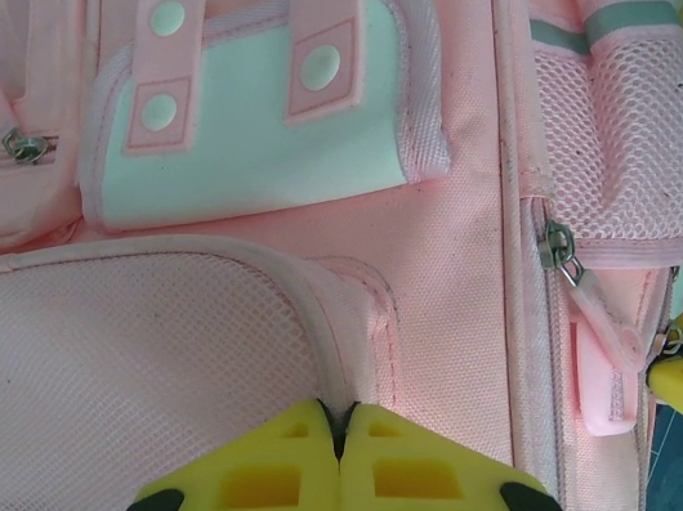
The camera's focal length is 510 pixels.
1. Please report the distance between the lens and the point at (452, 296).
125 millimetres
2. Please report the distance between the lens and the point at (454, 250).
125 millimetres
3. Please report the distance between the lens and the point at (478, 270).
125 millimetres
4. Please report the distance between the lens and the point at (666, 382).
175 millimetres
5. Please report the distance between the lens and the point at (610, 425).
140 millimetres
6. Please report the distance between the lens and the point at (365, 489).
63 millimetres
